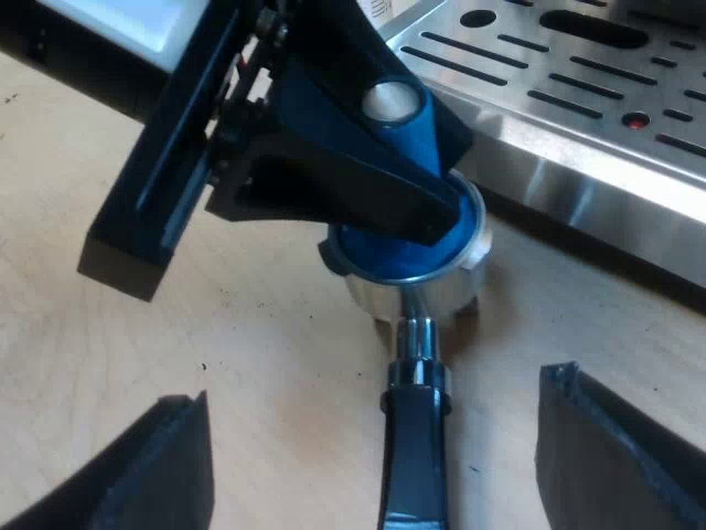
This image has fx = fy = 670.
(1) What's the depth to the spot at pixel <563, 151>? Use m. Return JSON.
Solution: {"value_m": 0.279}
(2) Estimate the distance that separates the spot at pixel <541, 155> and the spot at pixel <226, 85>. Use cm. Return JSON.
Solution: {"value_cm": 14.8}
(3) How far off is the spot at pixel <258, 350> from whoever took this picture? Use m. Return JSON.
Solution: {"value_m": 0.308}
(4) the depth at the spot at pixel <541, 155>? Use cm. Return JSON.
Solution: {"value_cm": 28.3}
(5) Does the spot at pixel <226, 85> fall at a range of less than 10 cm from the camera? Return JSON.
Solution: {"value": false}
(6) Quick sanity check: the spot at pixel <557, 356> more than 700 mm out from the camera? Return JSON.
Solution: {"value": false}
